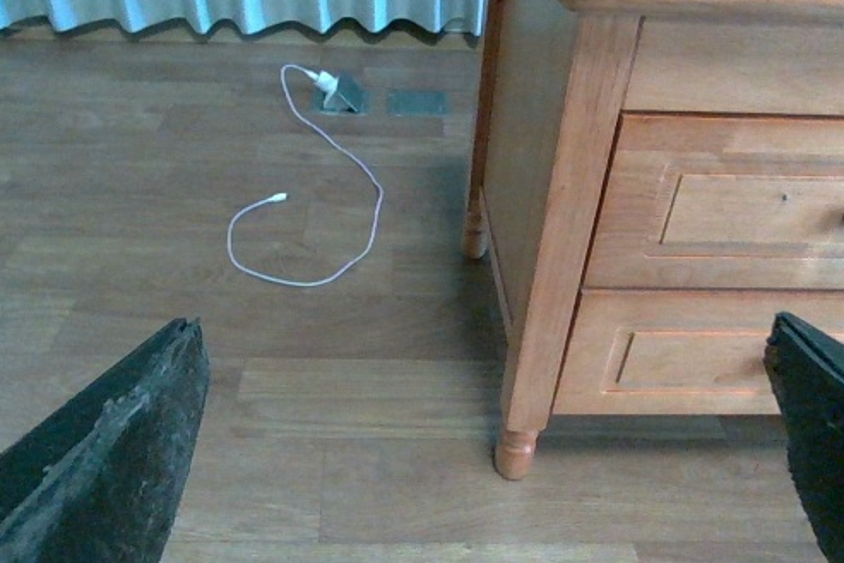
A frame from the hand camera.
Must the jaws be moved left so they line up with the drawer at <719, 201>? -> No
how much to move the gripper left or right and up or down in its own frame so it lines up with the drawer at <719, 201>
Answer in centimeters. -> 21.2 centimeters right, then 16.6 centimeters down
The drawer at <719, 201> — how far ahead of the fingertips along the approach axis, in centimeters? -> Approximately 34.3 centimeters
